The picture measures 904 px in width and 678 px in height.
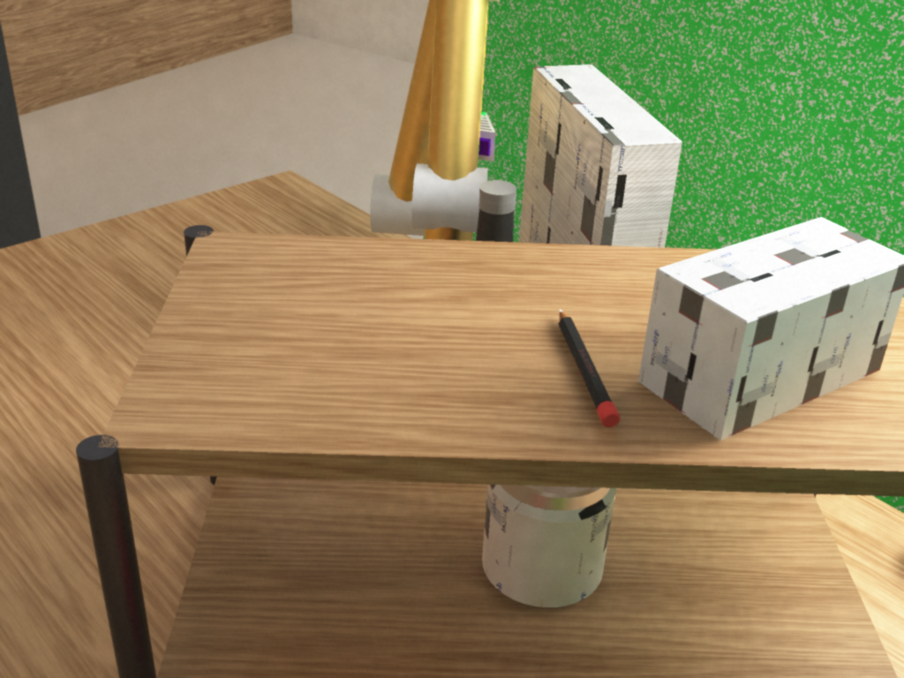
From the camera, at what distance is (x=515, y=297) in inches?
26.99

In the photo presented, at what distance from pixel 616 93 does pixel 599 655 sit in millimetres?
467

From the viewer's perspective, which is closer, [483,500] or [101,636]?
[101,636]

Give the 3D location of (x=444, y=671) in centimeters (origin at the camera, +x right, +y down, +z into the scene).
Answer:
(-0.5, 22.1, 68.6)

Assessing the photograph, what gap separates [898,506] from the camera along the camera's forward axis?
1.173m

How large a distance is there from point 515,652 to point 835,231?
0.345m

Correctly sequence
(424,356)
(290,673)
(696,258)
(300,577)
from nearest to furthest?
(696,258)
(424,356)
(290,673)
(300,577)

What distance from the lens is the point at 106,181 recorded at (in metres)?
3.399

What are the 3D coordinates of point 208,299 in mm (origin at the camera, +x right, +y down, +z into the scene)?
(-157, -25, 666)

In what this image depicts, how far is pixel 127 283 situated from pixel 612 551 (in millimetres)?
641

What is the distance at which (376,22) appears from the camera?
4.653m

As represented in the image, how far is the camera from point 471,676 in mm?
683

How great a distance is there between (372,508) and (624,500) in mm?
205

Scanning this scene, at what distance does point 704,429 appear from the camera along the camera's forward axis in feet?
1.863

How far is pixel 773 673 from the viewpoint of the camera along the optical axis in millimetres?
696

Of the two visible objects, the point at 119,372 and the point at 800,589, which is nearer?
the point at 800,589

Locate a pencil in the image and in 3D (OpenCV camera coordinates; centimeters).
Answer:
[589, 372], at (7.9, 1.9, 59.4)

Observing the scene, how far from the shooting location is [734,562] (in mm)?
785
